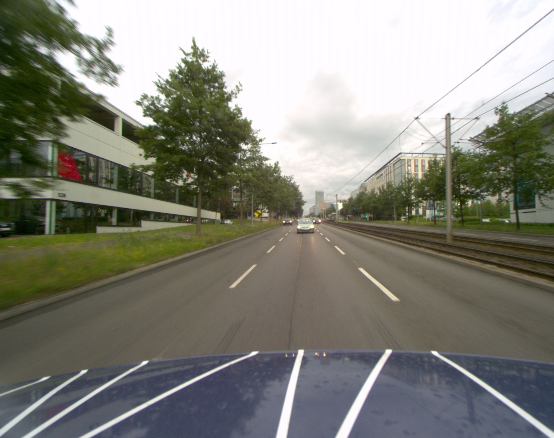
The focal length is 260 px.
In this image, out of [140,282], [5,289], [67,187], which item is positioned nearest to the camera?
[5,289]

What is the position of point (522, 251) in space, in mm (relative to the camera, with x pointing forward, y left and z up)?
(10014, -10428, -1387)

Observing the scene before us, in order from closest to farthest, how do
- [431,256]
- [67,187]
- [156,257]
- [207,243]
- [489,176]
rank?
[431,256], [156,257], [207,243], [67,187], [489,176]

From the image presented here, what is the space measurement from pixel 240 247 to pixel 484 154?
29.2 meters

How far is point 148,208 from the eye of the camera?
30.1 meters

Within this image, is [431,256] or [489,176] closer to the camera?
[431,256]

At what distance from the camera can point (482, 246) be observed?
12334 mm

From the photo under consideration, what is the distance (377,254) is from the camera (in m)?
10.5

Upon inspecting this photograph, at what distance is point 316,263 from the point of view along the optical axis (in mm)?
9253

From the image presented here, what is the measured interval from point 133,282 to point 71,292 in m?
1.59

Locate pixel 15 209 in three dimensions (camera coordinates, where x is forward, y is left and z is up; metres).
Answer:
(5.91, 5.33, 0.19)

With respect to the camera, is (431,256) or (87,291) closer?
(87,291)

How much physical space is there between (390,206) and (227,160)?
202ft

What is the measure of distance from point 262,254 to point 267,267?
3170 millimetres

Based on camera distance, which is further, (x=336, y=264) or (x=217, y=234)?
(x=217, y=234)

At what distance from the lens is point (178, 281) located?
24.9 ft

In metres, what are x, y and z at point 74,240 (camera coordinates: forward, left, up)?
(16.92, 12.04, -1.28)

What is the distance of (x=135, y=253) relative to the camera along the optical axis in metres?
11.1

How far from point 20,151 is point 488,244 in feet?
62.5

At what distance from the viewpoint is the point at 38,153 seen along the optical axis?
5.58m

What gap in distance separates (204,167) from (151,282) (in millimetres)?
10105

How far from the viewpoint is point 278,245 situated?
15.7 metres

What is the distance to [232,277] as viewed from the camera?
779 centimetres
